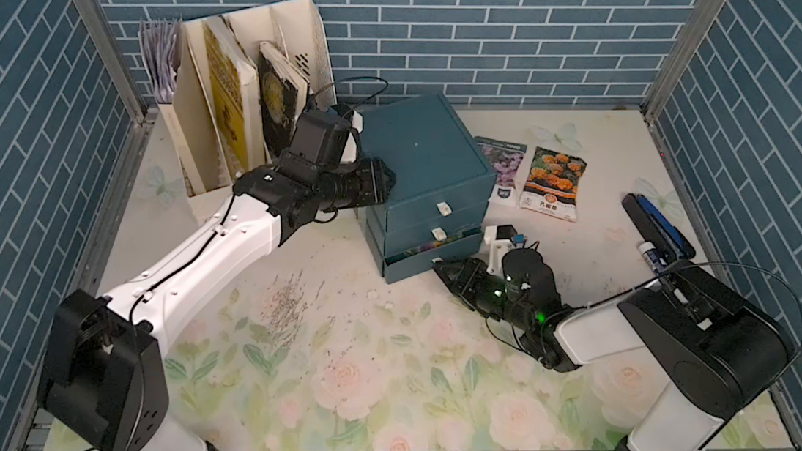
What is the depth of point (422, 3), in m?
1.06
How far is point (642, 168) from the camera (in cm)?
114.7
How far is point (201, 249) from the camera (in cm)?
51.3
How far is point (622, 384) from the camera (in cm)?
85.7
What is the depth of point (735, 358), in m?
0.48
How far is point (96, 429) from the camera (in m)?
0.44
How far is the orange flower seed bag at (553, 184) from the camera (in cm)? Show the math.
Opposite edges: (525, 175), (581, 192)
Actual size ~ 11.4 cm
Size in the image = sqrt((581 - 525)**2 + (192 - 175)**2) = 59 px
Focal length ~ 540 px
Depth = focal length * actual size / size in the image = 540 * 11.4 / 59 = 104.3 cm
